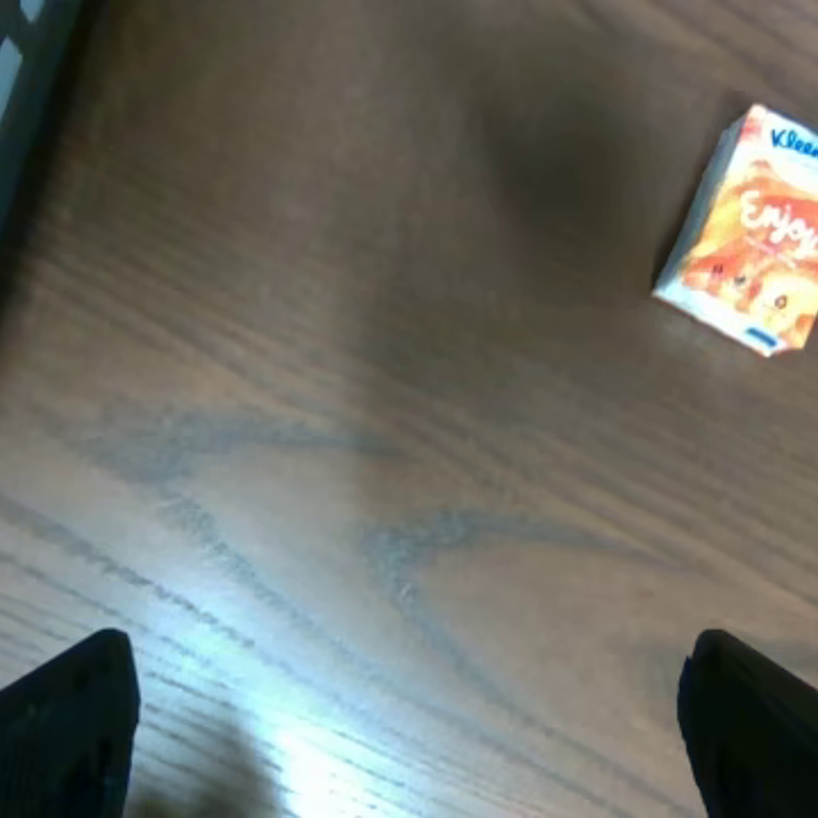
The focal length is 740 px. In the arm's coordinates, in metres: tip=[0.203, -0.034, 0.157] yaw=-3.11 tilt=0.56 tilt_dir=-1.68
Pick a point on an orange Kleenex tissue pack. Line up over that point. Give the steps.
Orange Kleenex tissue pack: pixel (787, 182)
Where the gripper would land: (360, 550)
Offset right in the image ≈ 0.143 m
Offset up in the image ≈ 0.129 m
Image right, in the arm's axes = (cos(yaw), sin(yaw)) = (cos(-3.11), sin(-3.11)) = (-1.000, -0.032)
Image up, in the arm's axes = (-sin(yaw), cos(yaw)) = (0.032, -1.000)
Move = offset right · image right + offset up · image up = 0.143 · (-1.000, -0.032) + 0.129 · (0.032, -1.000) = (-0.139, -0.134) m
New position = tip + move = (0.203, -0.034) + (-0.139, -0.134) = (0.064, -0.168) m
Distance to move = √((-0.139)² + (-0.134)²) = 0.193 m
Lined up to begin with (within 0.02 m)? 0.193 ≥ 0.02, so no
